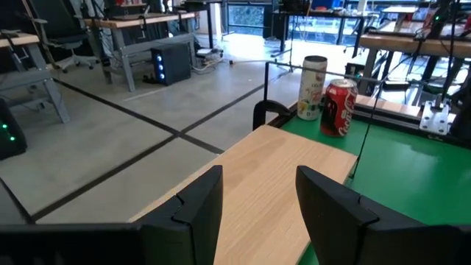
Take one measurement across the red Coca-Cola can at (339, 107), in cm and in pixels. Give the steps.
Actual span ≈ 6.3 cm
Endpoints: (324, 104), (352, 110)
Span in the image = sqrt((352 - 324)^2 + (110 - 104)^2) = 29 px
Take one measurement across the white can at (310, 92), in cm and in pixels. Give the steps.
Actual span ≈ 16.3 cm
Endpoints: (306, 119), (316, 56)
Span in the image = sqrt((316 - 306)^2 + (119 - 56)^2) = 64 px
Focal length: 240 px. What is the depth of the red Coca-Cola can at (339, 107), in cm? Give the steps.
Distance from the camera = focal length * actual span / span in the image = 240 * 6.3 / 29 = 52.1 cm
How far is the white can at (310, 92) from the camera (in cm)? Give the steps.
Distance from the camera = focal length * actual span / span in the image = 240 * 16.3 / 64 = 61.1 cm
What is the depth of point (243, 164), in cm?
41.8
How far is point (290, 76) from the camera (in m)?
3.40
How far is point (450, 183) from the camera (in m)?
0.43
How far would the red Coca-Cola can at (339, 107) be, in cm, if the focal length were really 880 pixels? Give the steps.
Distance from the camera = focal length * actual span / span in the image = 880 * 6.3 / 29 = 191.2 cm
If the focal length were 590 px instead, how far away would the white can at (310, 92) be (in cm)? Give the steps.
Distance from the camera = focal length * actual span / span in the image = 590 * 16.3 / 64 = 150.3 cm
